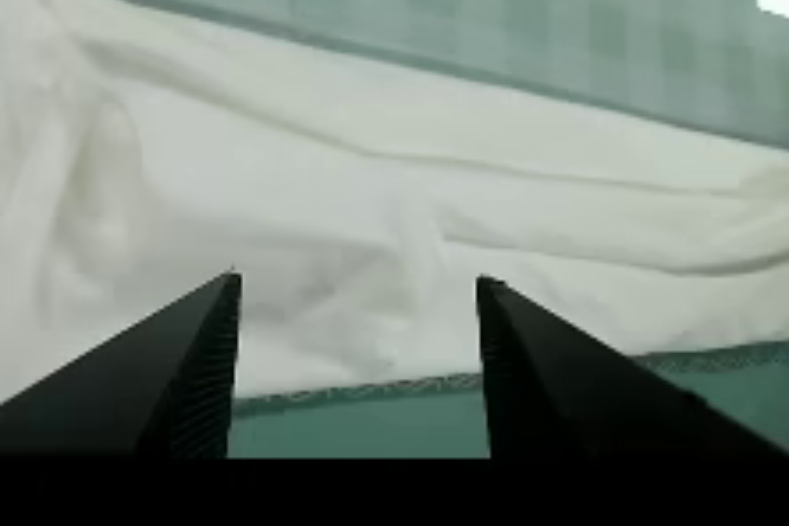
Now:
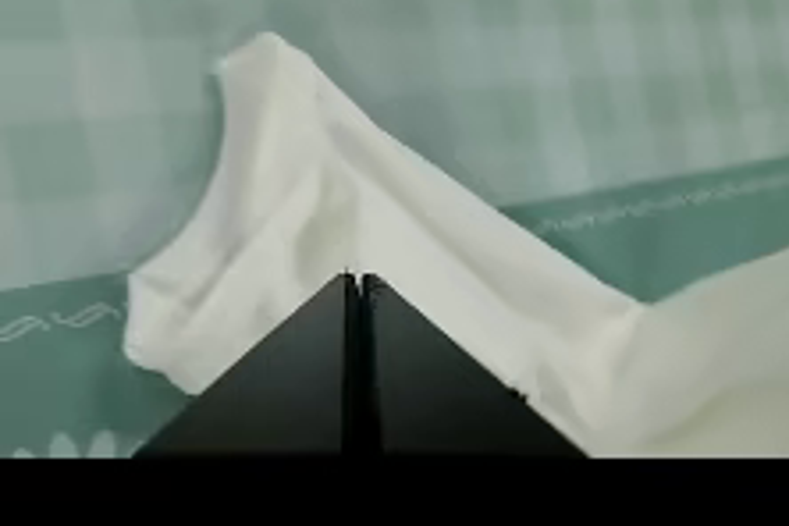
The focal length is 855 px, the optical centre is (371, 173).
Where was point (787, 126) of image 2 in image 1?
out of view
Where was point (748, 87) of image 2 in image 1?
out of view
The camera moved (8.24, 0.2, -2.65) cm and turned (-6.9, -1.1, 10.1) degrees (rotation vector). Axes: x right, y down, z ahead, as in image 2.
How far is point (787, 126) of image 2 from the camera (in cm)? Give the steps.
In image 1: out of view, so can't triangulate
Estimated depth ≈ 74.4 cm
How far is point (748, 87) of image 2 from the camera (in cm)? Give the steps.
In image 1: out of view, so can't triangulate
Estimated depth ≈ 72.1 cm
